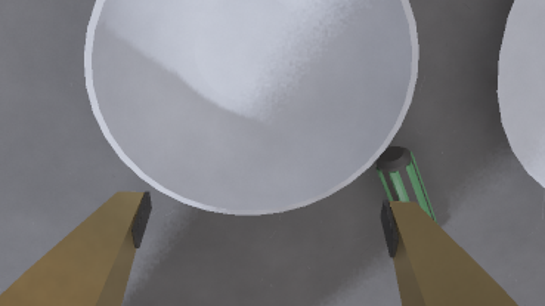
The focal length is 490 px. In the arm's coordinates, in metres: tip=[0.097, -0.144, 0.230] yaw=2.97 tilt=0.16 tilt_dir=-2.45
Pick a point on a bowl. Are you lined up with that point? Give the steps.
Bowl: at (251, 56)
Where the gripper would land: (244, 52)
Error right in the picture ≈ 0.003 m
Error up in the picture ≈ -0.002 m
Picture right, in the arm's axes = (cos(yaw), sin(yaw)) = (cos(2.97), sin(2.97)) = (-0.985, 0.171)
Picture up, in the arm's axes = (-sin(yaw), cos(yaw)) = (-0.171, -0.985)
Move = error right · picture right + error up · picture up = 0.003 · (-0.985, 0.171) + (-0.002) · (-0.171, -0.985) = (-0.003, 0.002) m
Target = tip + move = (0.097, -0.144) + (-0.003, 0.002) = (0.094, -0.142) m
Length of the move = √((-0.003)² + 0.002²) = 0.004 m
Lined up (within 0.02 m)? 0.004 < 0.02, so yes
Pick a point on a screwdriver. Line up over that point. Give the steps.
Screwdriver: at (402, 178)
Where the gripper would land: (244, 52)
Error right in the picture ≈ 0.089 m
Error up in the picture ≈ -0.069 m
Picture right, in the arm's axes = (cos(yaw), sin(yaw)) = (cos(2.97), sin(2.97)) = (-0.985, 0.171)
Picture up, in the arm's axes = (-sin(yaw), cos(yaw)) = (-0.171, -0.985)
Move = error right · picture right + error up · picture up = 0.089 · (-0.985, 0.171) + (-0.069) · (-0.171, -0.985) = (-0.076, 0.083) m
Target = tip + move = (0.097, -0.144) + (-0.076, 0.083) = (0.021, -0.061) m
Length of the move = √((-0.076)² + 0.083²) = 0.113 m
Lined up before the move (within 0.02 m)? 0.113 ≥ 0.02, so no
